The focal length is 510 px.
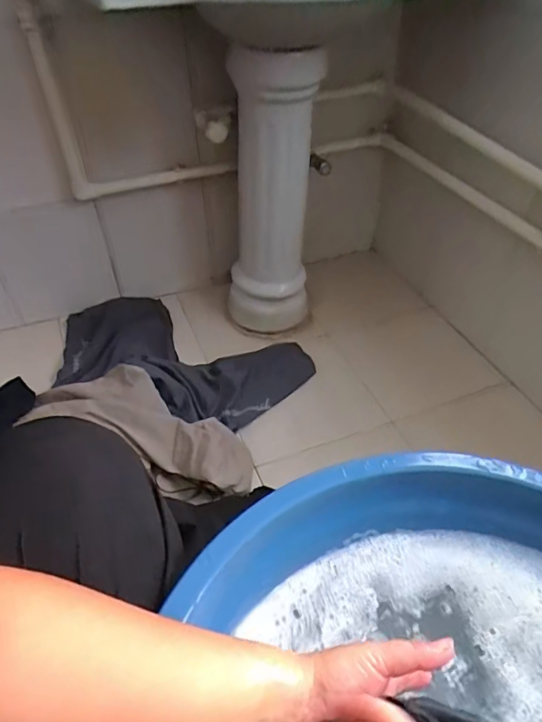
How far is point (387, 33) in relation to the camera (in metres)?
1.11

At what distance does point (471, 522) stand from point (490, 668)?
0.12m

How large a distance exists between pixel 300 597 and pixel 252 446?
94.3 cm

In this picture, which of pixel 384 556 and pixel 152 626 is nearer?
pixel 152 626

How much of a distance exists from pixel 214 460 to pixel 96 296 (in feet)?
3.60

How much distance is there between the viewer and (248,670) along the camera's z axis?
310 mm

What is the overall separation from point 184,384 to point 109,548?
0.76 meters

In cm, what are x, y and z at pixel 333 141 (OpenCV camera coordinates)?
(16.4, -57.9, 134.5)

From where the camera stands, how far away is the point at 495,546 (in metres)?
0.48

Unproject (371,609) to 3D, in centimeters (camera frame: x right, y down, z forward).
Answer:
(8.8, 21.8, 44.7)

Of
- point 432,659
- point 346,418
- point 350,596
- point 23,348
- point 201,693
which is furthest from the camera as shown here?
point 346,418

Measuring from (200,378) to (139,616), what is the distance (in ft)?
2.73

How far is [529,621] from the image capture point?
0.44m

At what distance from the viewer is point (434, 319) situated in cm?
134.3

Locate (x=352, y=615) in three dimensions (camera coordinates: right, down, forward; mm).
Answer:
(71, 221, 443)

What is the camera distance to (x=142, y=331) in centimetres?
137.7

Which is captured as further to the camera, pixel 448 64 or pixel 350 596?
pixel 448 64

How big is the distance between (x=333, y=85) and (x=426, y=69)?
319mm

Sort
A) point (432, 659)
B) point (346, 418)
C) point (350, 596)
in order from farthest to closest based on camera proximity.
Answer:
point (346, 418), point (350, 596), point (432, 659)

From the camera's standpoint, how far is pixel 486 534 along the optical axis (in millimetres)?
487

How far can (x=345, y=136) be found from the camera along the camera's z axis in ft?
4.38

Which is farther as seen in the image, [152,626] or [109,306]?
[109,306]

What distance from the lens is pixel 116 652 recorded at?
284 mm
